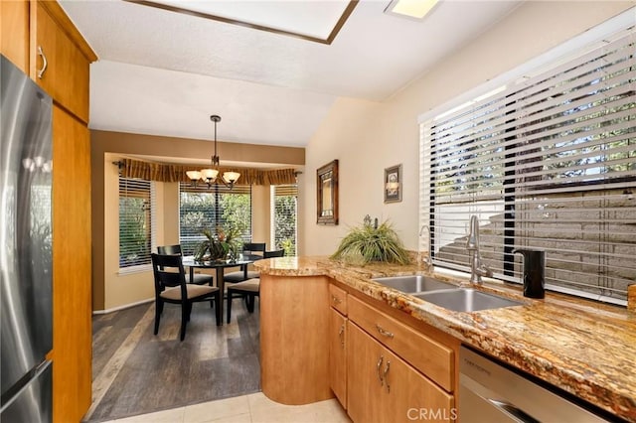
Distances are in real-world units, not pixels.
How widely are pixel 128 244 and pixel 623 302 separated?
5206mm

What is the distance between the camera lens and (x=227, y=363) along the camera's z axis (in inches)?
105

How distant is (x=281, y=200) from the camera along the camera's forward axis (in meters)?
5.40

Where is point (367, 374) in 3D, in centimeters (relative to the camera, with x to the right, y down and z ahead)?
(26, 88, 160)

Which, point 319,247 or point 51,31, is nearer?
point 51,31

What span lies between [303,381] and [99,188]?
12.6ft

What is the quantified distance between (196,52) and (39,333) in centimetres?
171

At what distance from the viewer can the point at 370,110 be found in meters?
2.95

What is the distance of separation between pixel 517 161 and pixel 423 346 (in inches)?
41.7

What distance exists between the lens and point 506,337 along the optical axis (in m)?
0.86

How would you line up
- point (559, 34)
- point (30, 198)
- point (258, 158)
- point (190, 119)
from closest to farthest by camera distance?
point (30, 198) → point (559, 34) → point (190, 119) → point (258, 158)

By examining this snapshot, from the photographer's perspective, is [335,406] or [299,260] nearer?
[335,406]

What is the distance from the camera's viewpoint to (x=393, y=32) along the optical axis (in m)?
1.69

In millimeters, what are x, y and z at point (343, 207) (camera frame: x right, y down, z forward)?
(300, -53, 3541)

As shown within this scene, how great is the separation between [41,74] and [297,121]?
3137 millimetres

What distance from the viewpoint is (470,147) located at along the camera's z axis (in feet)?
6.00

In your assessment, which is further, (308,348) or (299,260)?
(299,260)

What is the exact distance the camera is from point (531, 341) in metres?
0.84

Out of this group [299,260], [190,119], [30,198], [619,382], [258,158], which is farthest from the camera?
[258,158]

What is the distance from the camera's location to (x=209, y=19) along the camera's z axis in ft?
5.25

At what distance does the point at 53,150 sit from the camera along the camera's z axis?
151cm

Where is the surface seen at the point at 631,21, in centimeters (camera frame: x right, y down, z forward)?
(115, -70, 110)

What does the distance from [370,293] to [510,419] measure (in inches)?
29.6
